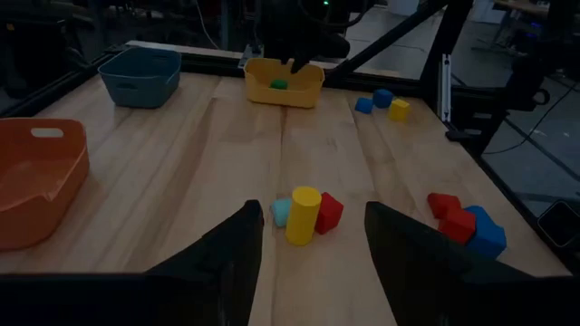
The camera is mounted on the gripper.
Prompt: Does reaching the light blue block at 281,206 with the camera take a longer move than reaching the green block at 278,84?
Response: No.

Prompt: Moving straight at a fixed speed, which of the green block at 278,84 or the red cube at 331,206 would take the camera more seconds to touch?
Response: The green block.

